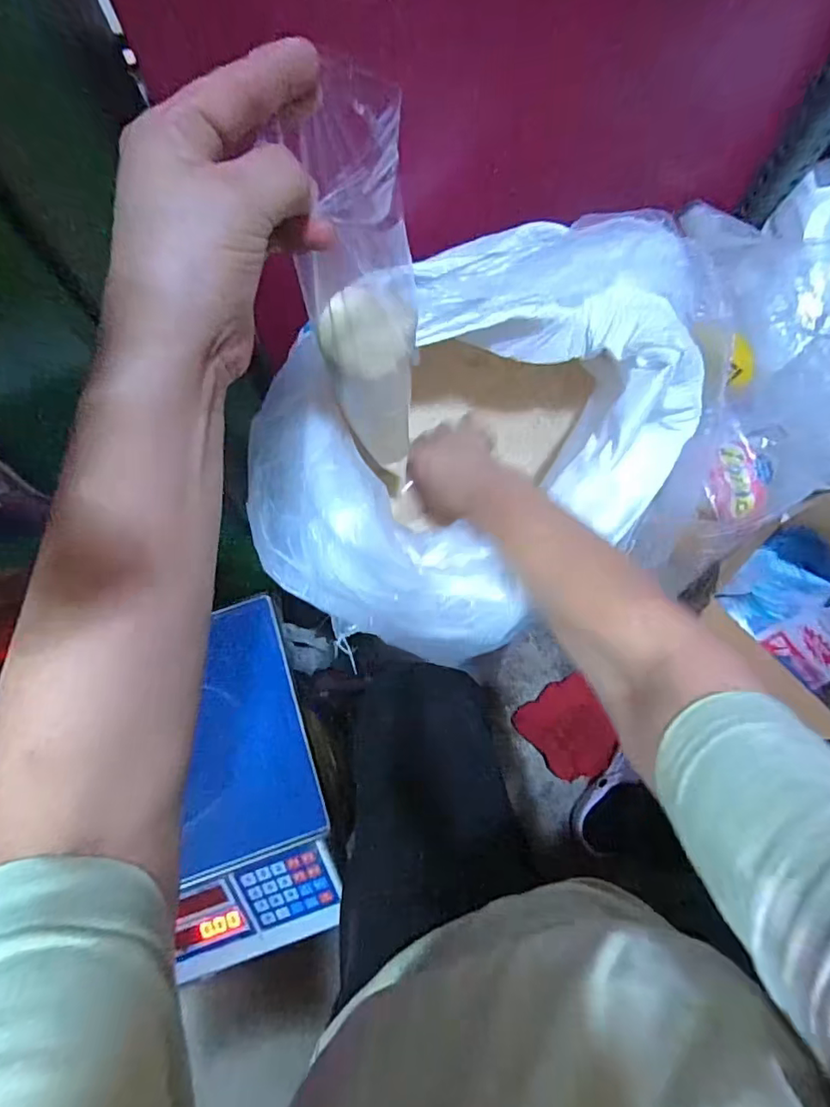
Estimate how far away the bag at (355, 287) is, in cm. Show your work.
Endpoints: (344, 59), (375, 463)
True span ≈ 24.9 cm
Span in the image = sqrt((375 - 344)^2 + (463 - 59)^2) = 405 px
Focal length ≈ 530 px
Distance = focal length * true span / span in the image = 530 * 24.9 / 405 = 32.6 cm
